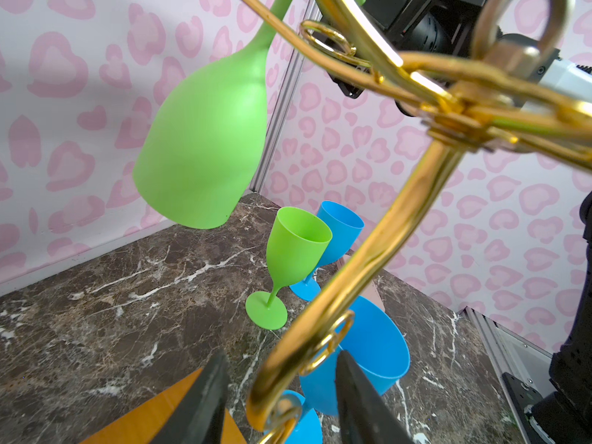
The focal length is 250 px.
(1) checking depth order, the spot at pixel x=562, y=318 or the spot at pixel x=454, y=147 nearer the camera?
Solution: the spot at pixel x=454, y=147
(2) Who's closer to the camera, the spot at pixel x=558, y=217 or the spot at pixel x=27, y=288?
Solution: the spot at pixel x=27, y=288
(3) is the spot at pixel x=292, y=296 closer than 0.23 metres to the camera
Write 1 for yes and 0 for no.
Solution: 0
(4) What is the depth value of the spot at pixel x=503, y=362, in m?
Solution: 0.58 metres
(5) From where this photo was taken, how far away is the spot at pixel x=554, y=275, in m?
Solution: 0.66 metres
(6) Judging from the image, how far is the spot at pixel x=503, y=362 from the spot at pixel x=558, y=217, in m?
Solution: 0.35 metres
